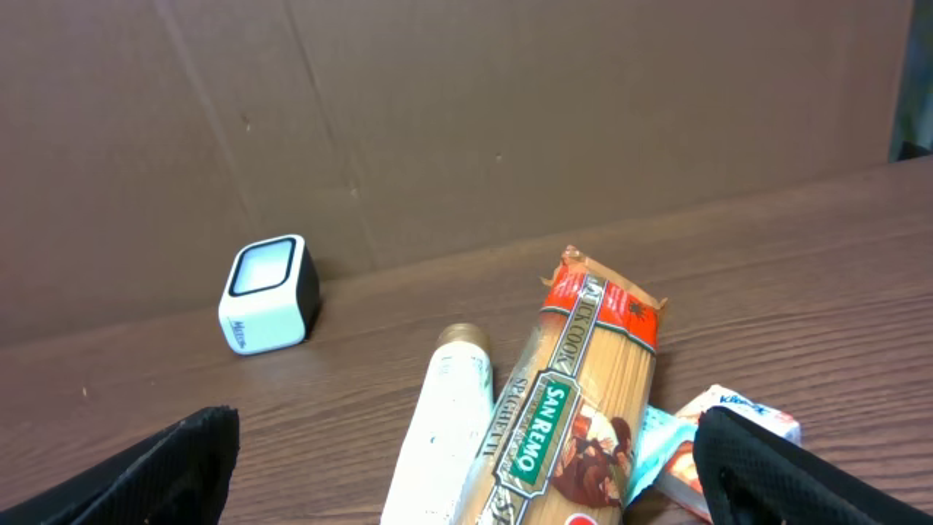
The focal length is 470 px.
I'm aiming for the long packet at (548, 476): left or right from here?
Should be right.
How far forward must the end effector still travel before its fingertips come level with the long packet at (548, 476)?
Around 9.3 cm to go.
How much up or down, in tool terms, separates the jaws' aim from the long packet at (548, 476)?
11.9 cm down in the tool frame.
